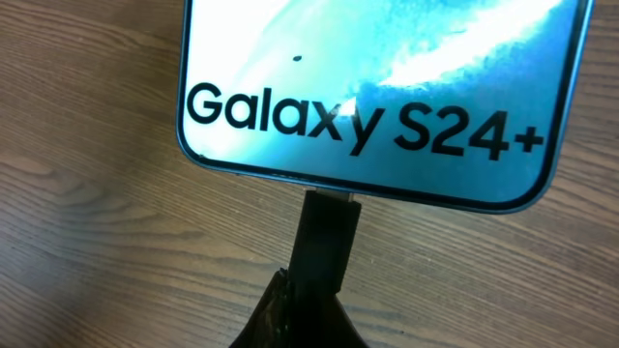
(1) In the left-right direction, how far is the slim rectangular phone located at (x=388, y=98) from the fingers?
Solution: right 1.6 centimeters
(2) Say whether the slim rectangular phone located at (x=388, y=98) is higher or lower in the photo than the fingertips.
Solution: higher
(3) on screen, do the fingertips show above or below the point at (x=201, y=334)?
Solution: above
